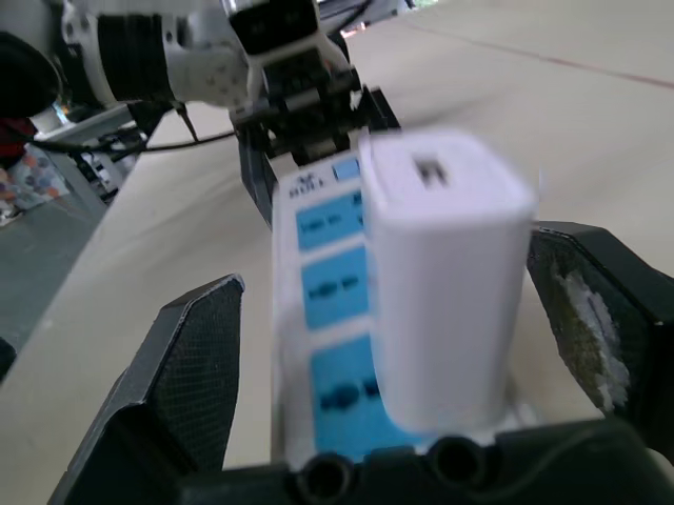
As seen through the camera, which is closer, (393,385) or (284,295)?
(393,385)

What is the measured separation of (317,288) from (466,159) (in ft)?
0.18

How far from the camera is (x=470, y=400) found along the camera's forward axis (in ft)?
0.24

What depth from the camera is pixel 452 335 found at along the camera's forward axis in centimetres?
6.9

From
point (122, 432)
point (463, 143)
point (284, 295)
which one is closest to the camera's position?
point (122, 432)

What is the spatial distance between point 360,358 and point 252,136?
0.507 feet

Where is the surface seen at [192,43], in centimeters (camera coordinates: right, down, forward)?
(-8.7, -13.0, 25.7)

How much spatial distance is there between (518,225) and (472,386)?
0.03 meters

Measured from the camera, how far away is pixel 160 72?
0.27 meters

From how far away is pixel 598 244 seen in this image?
0.234ft

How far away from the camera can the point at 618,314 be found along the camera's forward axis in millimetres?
63

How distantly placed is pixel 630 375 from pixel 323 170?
14.6cm

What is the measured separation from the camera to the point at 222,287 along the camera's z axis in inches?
3.52

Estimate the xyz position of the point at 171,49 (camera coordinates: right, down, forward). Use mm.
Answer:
(-100, -127, 258)

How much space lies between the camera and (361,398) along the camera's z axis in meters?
0.08

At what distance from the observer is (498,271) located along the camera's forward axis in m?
0.07

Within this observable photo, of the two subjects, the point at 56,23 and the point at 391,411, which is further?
the point at 56,23

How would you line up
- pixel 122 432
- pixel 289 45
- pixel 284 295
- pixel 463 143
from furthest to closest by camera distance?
pixel 289 45
pixel 284 295
pixel 463 143
pixel 122 432

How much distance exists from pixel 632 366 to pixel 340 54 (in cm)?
19.2

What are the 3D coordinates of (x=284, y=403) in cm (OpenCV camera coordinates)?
(-1.0, 3.3, 9.0)

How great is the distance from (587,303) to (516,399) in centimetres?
2.2

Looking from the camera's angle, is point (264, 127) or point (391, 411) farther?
point (264, 127)

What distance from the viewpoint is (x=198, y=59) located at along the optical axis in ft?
0.85
